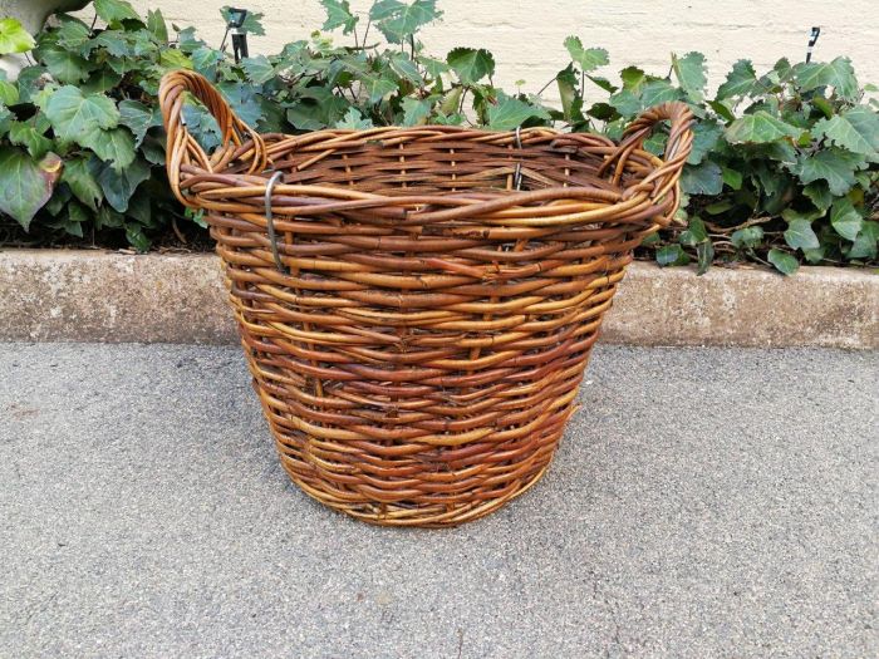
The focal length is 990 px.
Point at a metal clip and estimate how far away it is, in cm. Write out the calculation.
Location: (273, 221)
Edge pixels: (273, 175), (280, 271)
Size in the image = √((280 - 273)² + (271 - 175)²) = 96 px
True size ≈ 10.0 cm
Distance = focal length · true size / size in the image = 990 · 10.0 / 96 = 103.1 cm
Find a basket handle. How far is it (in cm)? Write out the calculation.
Location: (188, 143)
Edge pixels: (162, 78), (249, 173)
Size in the image = √((249 - 162)² + (173 - 78)²) = 129 px
True size ≈ 15.7 cm
Distance = focal length · true size / size in the image = 990 · 15.7 / 129 = 120.5 cm
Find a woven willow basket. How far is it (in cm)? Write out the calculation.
Location: (421, 290)
Edge pixels: (232, 294), (613, 290)
Size in the image = √((613 - 232)² + (294 - 290)²) = 381 px
True size ≈ 43.2 cm
Distance = focal length · true size / size in the image = 990 · 43.2 / 381 = 112.3 cm
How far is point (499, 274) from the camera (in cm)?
104.0
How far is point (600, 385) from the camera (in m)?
1.68
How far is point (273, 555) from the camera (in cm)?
122.3
